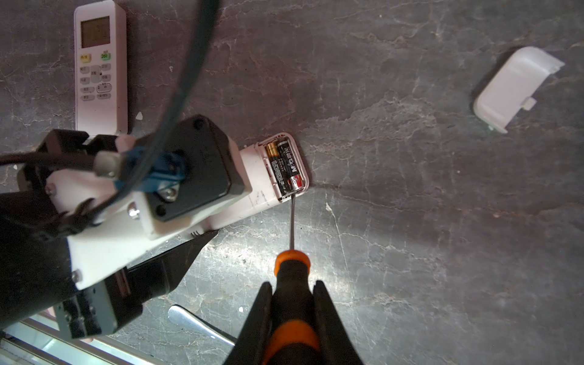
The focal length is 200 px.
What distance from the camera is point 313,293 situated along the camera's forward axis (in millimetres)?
77

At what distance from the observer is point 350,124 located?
0.590 feet

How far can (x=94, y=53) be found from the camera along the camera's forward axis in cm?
21.3

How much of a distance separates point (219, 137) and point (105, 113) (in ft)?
0.689

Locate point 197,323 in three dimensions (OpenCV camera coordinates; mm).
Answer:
(-92, 138, 208)

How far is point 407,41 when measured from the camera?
0.560 feet

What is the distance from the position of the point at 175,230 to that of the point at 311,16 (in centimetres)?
20.0

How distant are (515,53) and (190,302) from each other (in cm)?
34.2

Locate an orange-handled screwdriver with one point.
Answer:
(292, 262)

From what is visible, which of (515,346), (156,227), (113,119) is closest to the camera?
(156,227)

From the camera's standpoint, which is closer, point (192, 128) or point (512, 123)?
point (192, 128)

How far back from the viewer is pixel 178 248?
5.59 inches

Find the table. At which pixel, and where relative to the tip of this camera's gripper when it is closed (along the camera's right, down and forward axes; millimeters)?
(411, 221), offset (103, -16, 76)

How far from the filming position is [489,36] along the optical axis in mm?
160

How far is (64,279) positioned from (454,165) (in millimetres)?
254

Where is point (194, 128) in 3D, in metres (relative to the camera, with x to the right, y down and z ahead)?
(-0.036, -0.017, 0.078)

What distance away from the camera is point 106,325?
10.1 cm

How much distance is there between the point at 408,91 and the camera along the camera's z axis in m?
0.171

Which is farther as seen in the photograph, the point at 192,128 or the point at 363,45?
the point at 363,45

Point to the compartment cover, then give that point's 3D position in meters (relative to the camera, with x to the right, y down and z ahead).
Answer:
[515,88], at (0.168, -0.062, 0.152)
